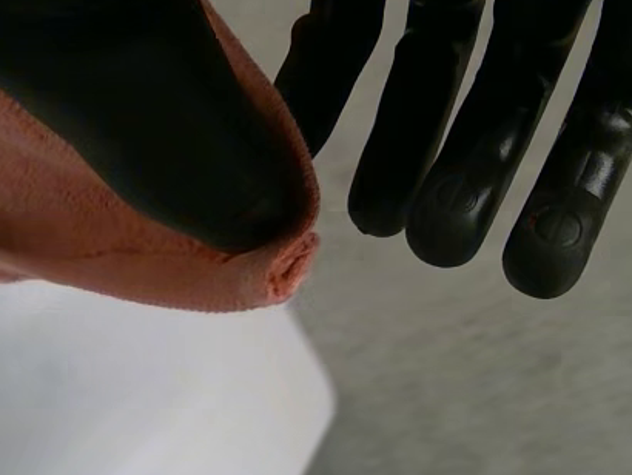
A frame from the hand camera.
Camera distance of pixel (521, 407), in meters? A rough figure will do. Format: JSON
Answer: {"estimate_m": 0.74}
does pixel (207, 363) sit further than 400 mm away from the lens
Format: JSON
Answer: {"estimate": true}
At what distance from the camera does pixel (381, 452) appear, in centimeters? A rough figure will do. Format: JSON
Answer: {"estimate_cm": 82}
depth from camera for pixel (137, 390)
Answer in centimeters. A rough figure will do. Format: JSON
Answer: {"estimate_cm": 50}
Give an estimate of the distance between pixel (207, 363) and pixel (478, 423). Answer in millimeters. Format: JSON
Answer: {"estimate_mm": 380}
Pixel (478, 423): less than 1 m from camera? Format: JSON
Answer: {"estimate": true}
